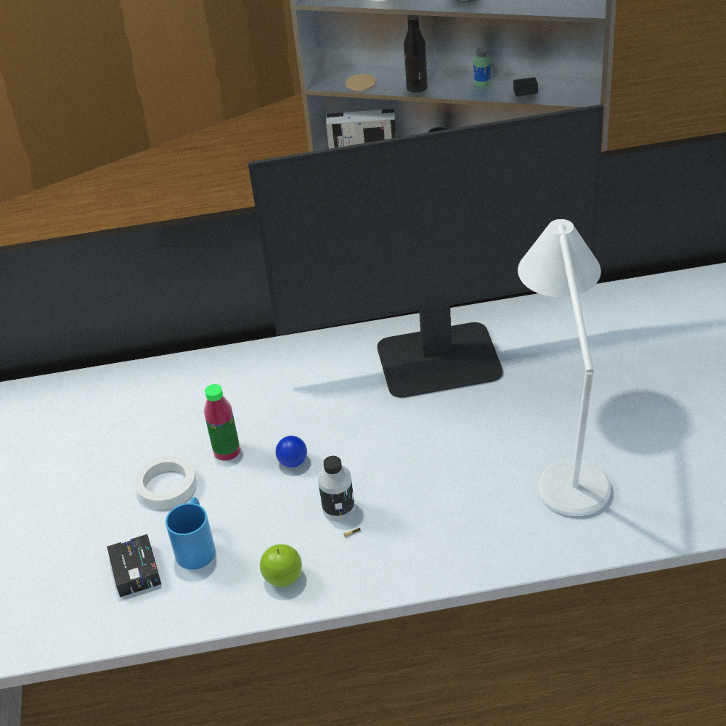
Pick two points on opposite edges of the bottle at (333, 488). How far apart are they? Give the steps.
Real span ~ 5.5 cm
Endpoints: (320, 490), (352, 486)
Span in the image = sqrt((352 - 320)**2 + (490 - 486)**2) = 32 px
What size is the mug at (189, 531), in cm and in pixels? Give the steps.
Real span ~ 11.0 cm
Endpoints: (181, 503), (200, 568)
Span in the image = sqrt((200 - 181)**2 + (568 - 503)**2) = 68 px
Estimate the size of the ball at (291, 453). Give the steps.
Real span ~ 5.5 cm
Endpoints: (291, 435), (291, 467)
Span in the image = 467 - 435 = 32 px
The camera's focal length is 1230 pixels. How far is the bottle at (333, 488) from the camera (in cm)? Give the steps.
Depth = focal length * real span / span in the image = 1230 * 5.5 / 32 = 211.4 cm
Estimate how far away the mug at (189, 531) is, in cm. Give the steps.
Depth = focal length * real span / span in the image = 1230 * 11.0 / 68 = 199.0 cm
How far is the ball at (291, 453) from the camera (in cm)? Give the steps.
Depth = focal length * real span / span in the image = 1230 * 5.5 / 32 = 211.4 cm
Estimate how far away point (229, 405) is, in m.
2.17
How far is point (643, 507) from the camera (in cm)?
207.1
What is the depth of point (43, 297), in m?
2.35
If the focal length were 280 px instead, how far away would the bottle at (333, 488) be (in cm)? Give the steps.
Depth = focal length * real span / span in the image = 280 * 5.5 / 32 = 48.1 cm
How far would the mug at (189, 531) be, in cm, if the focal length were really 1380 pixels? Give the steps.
Depth = focal length * real span / span in the image = 1380 * 11.0 / 68 = 223.2 cm
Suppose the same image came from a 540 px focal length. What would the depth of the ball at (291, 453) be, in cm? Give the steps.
Depth = focal length * real span / span in the image = 540 * 5.5 / 32 = 92.8 cm
